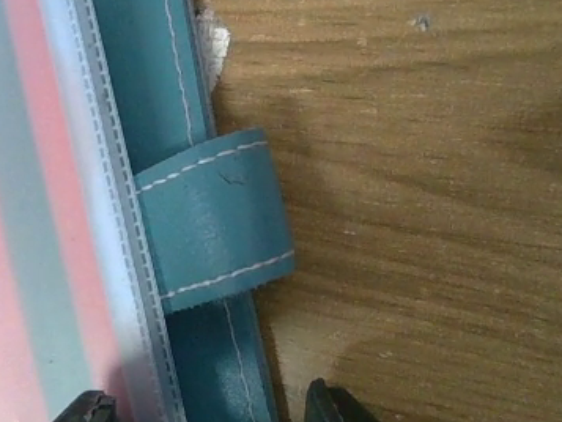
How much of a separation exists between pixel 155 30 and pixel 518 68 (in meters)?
0.053

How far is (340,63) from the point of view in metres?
0.094

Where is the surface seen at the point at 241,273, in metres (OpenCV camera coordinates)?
(-0.006, 0.009, 0.085)

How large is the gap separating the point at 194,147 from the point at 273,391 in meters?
0.041

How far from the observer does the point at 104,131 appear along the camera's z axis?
8.9cm

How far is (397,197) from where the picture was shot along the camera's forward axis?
0.304 feet

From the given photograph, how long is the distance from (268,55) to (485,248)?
0.043 metres

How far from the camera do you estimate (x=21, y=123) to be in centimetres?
9.3

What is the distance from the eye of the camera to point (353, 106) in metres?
0.094

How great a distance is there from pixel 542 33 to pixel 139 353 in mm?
72

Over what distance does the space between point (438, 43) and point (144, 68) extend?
0.044 m

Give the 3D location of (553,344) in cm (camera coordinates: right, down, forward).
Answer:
(3.7, 1.8, 8.9)

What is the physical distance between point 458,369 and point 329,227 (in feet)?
0.091

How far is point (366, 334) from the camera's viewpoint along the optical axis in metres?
0.095

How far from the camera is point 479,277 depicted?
0.297 ft

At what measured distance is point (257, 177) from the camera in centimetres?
8.6

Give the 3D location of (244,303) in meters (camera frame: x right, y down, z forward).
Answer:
(-0.006, 0.014, 0.094)

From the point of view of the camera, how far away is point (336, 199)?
9.5 cm
